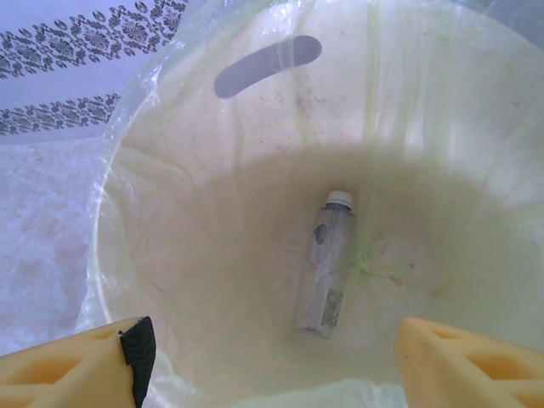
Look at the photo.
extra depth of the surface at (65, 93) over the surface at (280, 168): 17.7cm
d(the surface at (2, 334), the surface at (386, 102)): 68.6cm
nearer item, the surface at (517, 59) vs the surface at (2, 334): the surface at (517, 59)
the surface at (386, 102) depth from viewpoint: 27.5cm
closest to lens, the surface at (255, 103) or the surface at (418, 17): the surface at (418, 17)
